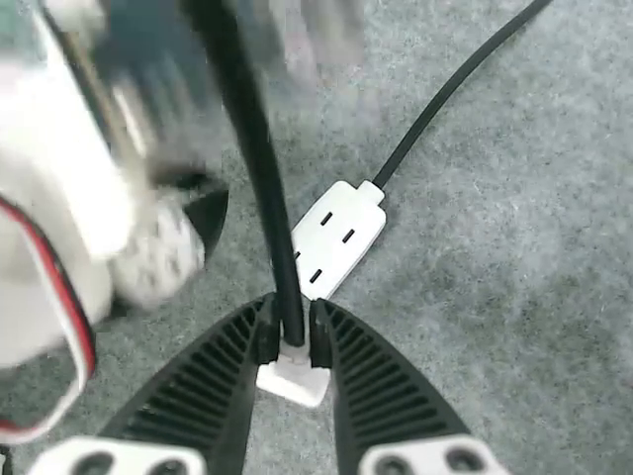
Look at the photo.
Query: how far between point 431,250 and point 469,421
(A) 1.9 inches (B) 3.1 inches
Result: B
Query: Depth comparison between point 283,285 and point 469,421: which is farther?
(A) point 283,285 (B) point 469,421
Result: B
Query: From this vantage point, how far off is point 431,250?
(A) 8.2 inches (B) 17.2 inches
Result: A
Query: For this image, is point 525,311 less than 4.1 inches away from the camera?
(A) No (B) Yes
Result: A
